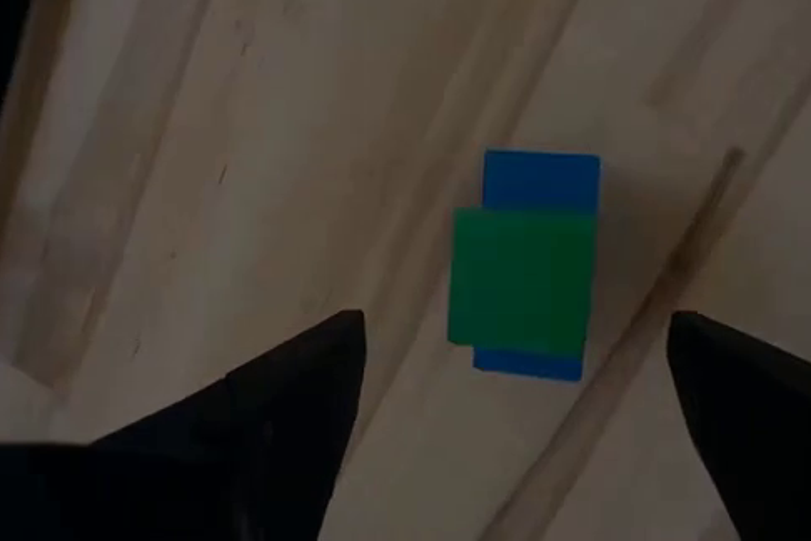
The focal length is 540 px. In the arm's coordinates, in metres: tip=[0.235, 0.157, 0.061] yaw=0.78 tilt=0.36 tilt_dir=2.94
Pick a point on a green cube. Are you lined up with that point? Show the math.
Green cube: pixel (521, 288)
Where the gripper would land: (529, 330)
Error right in the picture ≈ -0.001 m
Error up in the picture ≈ 0.010 m
Picture right, in the arm's axes = (cos(yaw), sin(yaw)) = (cos(0.78), sin(0.78)) = (0.711, 0.703)
Picture up, in the arm's axes = (-sin(yaw), cos(yaw)) = (-0.703, 0.711)
Move = error right · picture right + error up · picture up = -0.001 · (0.711, 0.703) + 0.010 · (-0.703, 0.711) = (-0.008, 0.006) m
Target = tip + move = (0.235, 0.157) + (-0.008, 0.006) = (0.227, 0.163) m
Length of the move = √((-0.008)² + 0.006²) = 0.010 m
Lined up (within 0.02 m)? 0.010 < 0.02, so yes
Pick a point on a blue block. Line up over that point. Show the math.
Blue block: pixel (531, 181)
Where the gripper would land: (529, 330)
Error right in the picture ≈ -0.002 m
Error up in the picture ≈ 0.034 m
Picture right, in the arm's axes = (cos(yaw), sin(yaw)) = (cos(0.78), sin(0.78)) = (0.711, 0.703)
Picture up, in the arm's axes = (-sin(yaw), cos(yaw)) = (-0.703, 0.711)
Move = error right · picture right + error up · picture up = -0.002 · (0.711, 0.703) + 0.034 · (-0.703, 0.711) = (-0.025, 0.023) m
Target = tip + move = (0.235, 0.157) + (-0.025, 0.023) = (0.210, 0.180) m
Length of the move = √((-0.025)² + 0.023²) = 0.034 m
Already lined up (within 0.02 m)? 0.034 ≥ 0.02, so no
